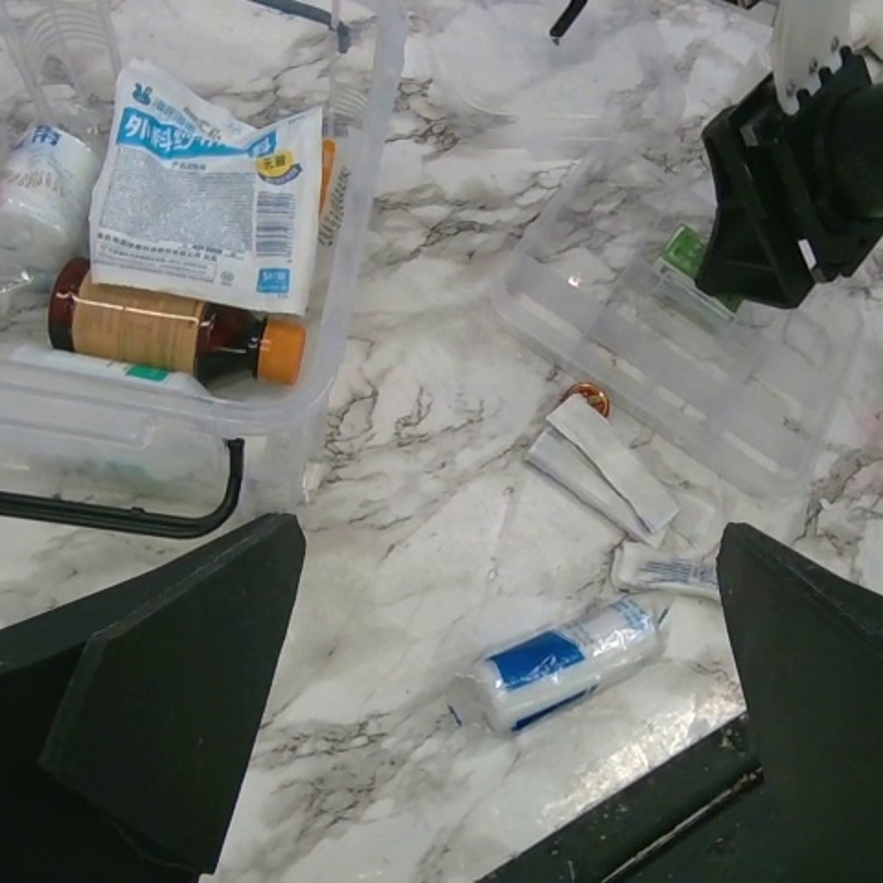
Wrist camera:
> Which half of the picture (right or left) would you mask so that the brown bottle at (120, 322) stays visible?
Right.
> If this photo were flipped vertically, which side would the brown bottle at (120, 322) be on, left or right?
Left.
> A caption banner slides in from one edge of the photo. From which edge, top or bottom, must it come to cover the brown bottle at (120, 322) before the medicine kit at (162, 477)?
Top.
